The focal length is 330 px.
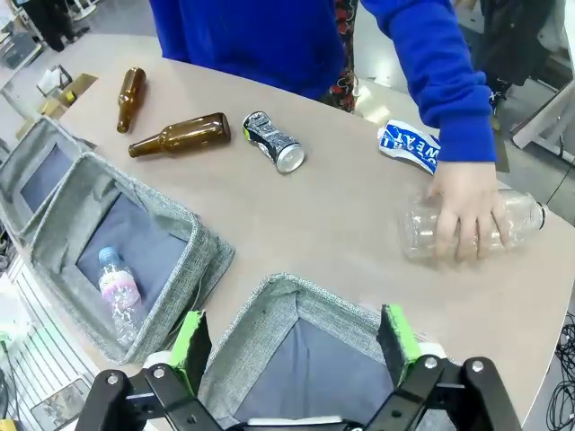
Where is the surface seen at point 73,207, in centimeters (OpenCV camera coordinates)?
(-36.5, -2.4, 46.8)

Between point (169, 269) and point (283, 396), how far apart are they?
0.786ft

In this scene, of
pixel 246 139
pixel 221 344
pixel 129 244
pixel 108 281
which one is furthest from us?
pixel 246 139

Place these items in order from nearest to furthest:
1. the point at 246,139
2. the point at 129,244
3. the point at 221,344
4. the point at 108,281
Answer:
the point at 221,344 → the point at 108,281 → the point at 129,244 → the point at 246,139

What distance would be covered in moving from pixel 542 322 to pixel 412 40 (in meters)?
0.481

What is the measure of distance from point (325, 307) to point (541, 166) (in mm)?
1826

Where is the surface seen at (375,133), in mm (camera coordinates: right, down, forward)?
(155, -155, 540)

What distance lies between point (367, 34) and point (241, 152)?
1856 mm

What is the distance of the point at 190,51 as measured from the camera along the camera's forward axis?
2.090ft

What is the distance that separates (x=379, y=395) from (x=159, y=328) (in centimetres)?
29.3

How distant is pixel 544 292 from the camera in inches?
16.48

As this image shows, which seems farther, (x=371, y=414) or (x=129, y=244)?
(x=129, y=244)

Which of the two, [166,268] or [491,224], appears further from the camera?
[166,268]

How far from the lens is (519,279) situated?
1.413ft

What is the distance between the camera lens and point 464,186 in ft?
1.195

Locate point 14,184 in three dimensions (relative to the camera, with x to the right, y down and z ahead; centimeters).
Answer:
(-60.4, -8.2, 53.0)

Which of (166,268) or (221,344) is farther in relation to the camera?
(166,268)

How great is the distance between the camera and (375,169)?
0.512 m

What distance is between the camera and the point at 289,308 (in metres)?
0.420

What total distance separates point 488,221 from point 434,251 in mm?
88

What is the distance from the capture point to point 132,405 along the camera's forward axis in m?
0.091

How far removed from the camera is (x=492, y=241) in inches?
15.16

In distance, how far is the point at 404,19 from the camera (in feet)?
1.118
